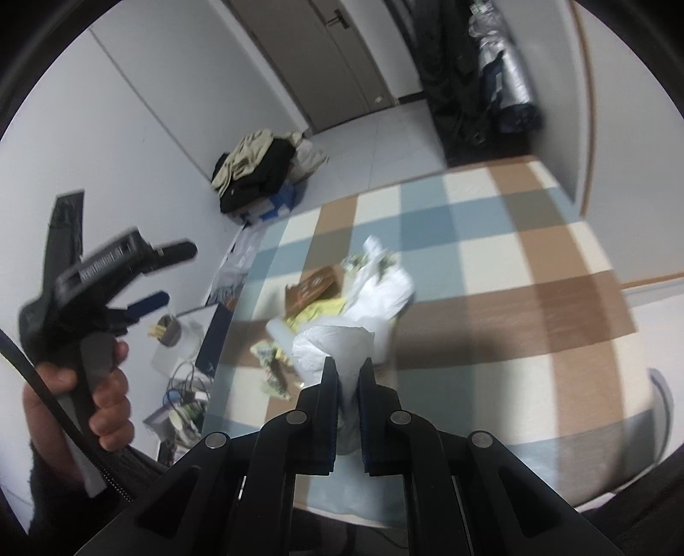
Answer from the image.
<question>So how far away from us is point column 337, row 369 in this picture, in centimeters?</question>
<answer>11.0cm</answer>
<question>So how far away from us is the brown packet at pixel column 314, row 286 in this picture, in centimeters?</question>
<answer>28.0cm</answer>
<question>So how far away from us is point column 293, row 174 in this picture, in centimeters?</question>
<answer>144.9cm</answer>
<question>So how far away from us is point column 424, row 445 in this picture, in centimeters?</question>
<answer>6.5cm</answer>
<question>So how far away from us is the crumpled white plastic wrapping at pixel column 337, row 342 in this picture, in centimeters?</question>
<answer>11.8cm</answer>
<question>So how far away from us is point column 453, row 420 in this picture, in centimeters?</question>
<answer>16.4cm</answer>
